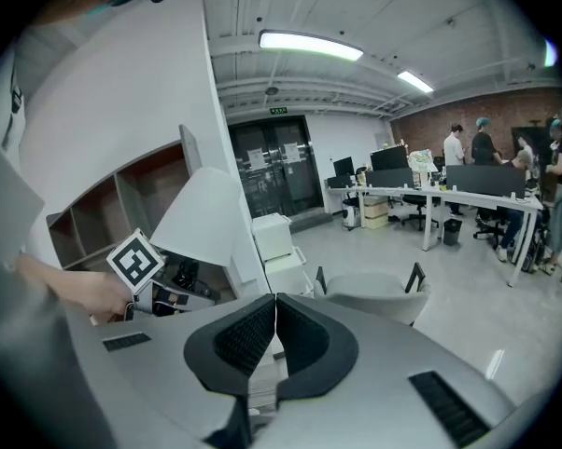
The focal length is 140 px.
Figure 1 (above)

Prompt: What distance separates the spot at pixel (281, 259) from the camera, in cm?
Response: roughly 106.3 centimeters

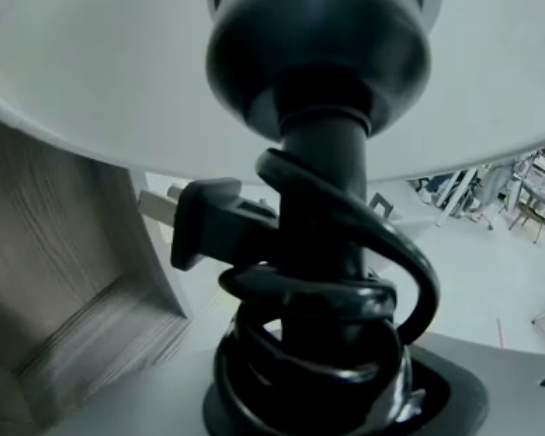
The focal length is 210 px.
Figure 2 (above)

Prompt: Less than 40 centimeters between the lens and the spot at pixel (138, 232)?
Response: yes

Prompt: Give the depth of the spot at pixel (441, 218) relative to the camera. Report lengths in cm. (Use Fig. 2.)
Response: roughly 175.1 centimeters

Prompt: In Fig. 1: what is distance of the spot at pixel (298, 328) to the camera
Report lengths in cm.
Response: roughly 7.6 centimeters

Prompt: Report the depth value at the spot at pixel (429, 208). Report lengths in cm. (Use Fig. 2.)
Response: roughly 204.6 centimeters

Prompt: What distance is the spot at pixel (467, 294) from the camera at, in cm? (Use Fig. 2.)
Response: roughly 111.4 centimeters

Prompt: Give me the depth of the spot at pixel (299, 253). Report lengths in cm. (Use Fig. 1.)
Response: roughly 115.4 centimeters

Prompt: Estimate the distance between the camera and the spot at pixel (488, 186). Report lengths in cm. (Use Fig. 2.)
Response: roughly 162.1 centimeters

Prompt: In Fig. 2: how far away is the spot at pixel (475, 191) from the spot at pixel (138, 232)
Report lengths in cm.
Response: roughly 297.4 centimeters

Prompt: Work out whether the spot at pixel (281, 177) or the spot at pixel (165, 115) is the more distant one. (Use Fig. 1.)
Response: the spot at pixel (281, 177)

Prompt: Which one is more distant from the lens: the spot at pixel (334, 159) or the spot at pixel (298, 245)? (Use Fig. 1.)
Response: the spot at pixel (334, 159)

